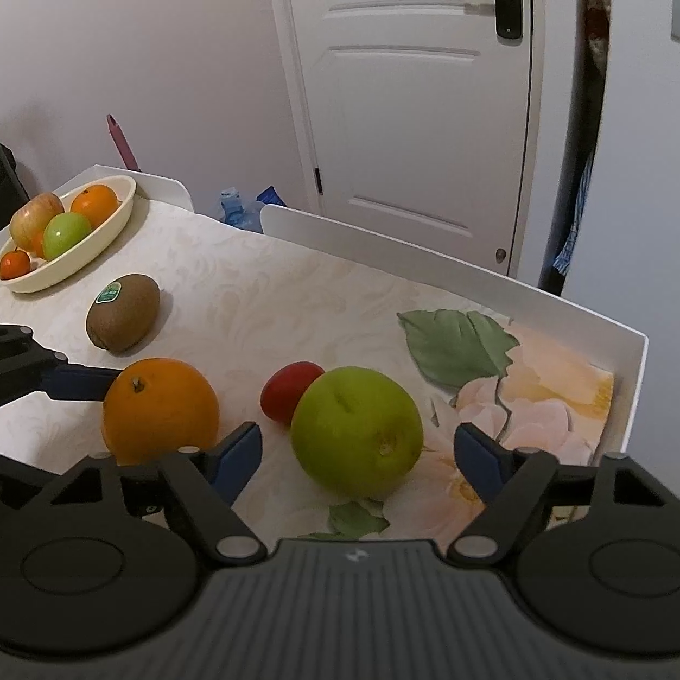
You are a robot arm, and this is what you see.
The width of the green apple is 52 mm.
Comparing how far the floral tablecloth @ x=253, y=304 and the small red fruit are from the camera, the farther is the floral tablecloth.
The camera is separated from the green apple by 143 mm.
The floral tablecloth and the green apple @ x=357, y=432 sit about 149 mm from each other.
